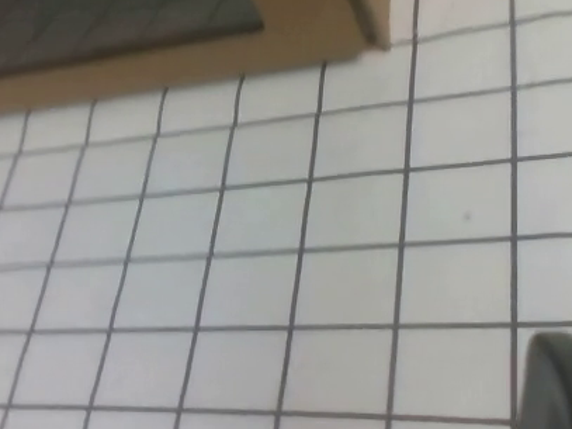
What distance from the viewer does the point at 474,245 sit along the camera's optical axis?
381 millimetres

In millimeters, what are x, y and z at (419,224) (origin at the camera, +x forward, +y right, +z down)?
(397, 62, 5)

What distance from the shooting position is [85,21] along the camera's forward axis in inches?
18.01

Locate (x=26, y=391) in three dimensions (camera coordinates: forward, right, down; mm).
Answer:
(434, -134, 91)

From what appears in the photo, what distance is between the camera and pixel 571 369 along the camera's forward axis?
99 mm

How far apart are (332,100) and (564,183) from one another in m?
0.132

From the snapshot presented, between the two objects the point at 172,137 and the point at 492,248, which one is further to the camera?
the point at 172,137

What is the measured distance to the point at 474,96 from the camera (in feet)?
1.386

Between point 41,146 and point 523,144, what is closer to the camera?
point 523,144

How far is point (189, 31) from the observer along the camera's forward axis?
45.7 centimetres

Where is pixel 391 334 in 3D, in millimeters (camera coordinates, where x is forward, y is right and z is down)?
(374, 46, 53)

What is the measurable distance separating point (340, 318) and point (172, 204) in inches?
4.96

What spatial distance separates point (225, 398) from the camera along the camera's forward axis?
389 mm

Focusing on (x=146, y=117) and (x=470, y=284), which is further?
(x=146, y=117)

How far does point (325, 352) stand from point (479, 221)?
0.091 meters

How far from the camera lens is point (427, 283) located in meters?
0.380

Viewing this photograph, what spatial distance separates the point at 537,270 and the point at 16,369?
26.7 centimetres

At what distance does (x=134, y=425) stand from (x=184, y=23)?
0.209 metres

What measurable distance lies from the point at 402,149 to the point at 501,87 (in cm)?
5.5

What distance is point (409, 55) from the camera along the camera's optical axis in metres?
0.452

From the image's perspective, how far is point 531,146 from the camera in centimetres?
39.5
